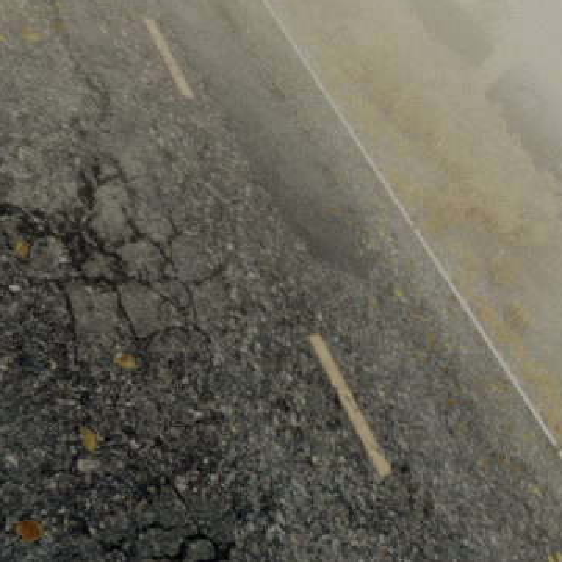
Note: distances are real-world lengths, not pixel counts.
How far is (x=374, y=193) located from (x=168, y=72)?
3570 mm

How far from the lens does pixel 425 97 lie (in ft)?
43.3

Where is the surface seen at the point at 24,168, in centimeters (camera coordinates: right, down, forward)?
(-215, -95, 445)

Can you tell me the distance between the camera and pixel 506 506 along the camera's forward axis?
17.3 ft

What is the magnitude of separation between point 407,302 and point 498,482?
2.42 m

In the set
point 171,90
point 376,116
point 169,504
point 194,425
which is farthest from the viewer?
point 376,116

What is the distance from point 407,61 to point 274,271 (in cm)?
1159

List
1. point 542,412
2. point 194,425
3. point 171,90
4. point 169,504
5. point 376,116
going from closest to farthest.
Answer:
point 169,504, point 194,425, point 171,90, point 542,412, point 376,116

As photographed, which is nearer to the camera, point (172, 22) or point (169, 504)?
point (169, 504)

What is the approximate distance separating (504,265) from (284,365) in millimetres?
6339

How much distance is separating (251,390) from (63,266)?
71.0 inches

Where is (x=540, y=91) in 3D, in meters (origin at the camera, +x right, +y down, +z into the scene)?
(9.30, -6.73, 17.14)

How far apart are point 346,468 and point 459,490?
149 cm

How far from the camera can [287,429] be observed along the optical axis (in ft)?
14.1

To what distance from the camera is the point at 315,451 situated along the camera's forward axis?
431 cm

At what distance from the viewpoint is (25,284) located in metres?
3.85

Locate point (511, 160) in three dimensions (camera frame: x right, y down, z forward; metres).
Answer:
(7.19, -3.73, 15.02)

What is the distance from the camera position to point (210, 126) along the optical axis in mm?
6347

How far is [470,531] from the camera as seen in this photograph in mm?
4756

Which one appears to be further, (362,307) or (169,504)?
(362,307)

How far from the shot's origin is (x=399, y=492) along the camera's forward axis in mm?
4546

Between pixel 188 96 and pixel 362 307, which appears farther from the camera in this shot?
pixel 188 96

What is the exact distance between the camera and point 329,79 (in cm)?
1020
